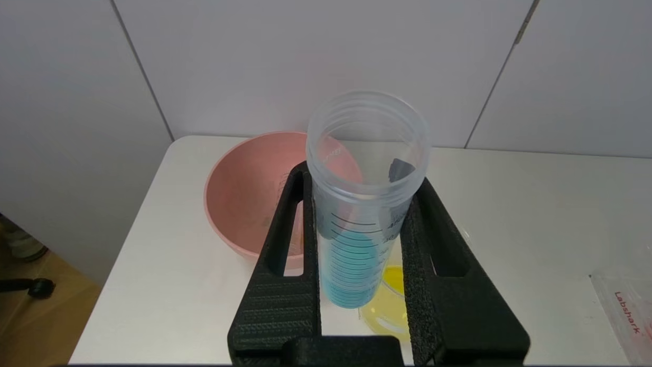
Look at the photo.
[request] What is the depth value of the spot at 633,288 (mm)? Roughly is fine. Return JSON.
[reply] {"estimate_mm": 324}
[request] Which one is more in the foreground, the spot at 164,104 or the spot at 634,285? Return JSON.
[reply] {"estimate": "spot at 634,285"}
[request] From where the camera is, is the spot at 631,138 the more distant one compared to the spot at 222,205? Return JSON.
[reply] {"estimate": true}
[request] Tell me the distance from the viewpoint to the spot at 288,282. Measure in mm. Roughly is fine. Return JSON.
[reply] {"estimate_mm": 77}
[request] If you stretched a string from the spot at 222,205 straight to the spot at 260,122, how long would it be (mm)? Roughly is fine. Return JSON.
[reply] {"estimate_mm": 148}
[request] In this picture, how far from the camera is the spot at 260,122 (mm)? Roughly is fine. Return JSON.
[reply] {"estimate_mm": 444}
